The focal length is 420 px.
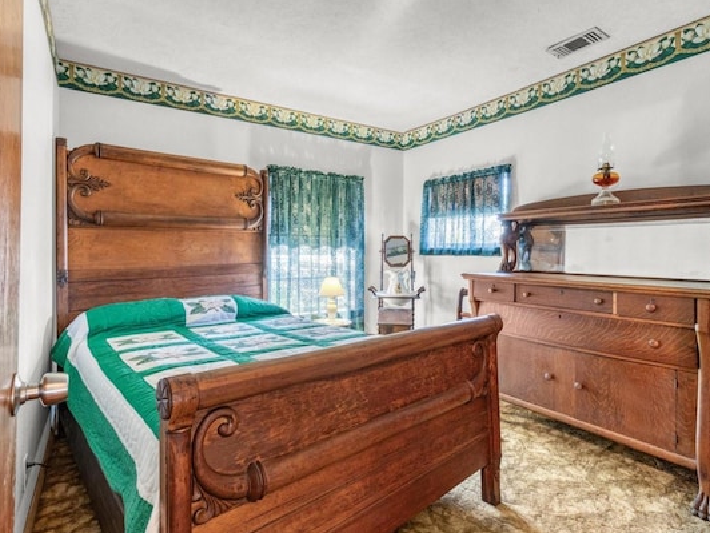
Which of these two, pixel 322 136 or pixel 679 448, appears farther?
pixel 322 136

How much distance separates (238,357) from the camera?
2.02 metres

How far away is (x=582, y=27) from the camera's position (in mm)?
2516

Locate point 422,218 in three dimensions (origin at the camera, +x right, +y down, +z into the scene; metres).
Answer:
(0.72, -0.51, 4.51)

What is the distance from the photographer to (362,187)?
4448 millimetres

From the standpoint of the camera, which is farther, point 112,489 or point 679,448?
point 679,448

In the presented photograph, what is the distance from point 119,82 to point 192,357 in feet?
7.84

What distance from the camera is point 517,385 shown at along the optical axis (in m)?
2.81

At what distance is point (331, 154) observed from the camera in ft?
14.1

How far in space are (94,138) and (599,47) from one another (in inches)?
140

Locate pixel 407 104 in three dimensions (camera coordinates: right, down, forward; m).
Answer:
(0.47, -1.44, 3.80)

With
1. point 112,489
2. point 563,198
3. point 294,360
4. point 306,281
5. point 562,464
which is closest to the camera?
point 294,360

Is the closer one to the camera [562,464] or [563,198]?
[562,464]

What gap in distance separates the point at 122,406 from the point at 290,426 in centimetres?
72

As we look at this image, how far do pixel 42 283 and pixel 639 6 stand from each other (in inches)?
144

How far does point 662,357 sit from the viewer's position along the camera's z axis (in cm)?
214

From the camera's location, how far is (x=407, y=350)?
1594 mm

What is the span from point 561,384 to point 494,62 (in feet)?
7.18

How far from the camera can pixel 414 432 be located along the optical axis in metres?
1.66

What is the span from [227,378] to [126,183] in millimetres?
2518

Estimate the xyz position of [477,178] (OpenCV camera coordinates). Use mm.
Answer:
(1119, -808, 3894)

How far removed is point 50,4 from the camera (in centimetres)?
235

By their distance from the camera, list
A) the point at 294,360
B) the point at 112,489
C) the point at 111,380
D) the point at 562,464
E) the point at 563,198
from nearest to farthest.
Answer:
1. the point at 294,360
2. the point at 112,489
3. the point at 111,380
4. the point at 562,464
5. the point at 563,198
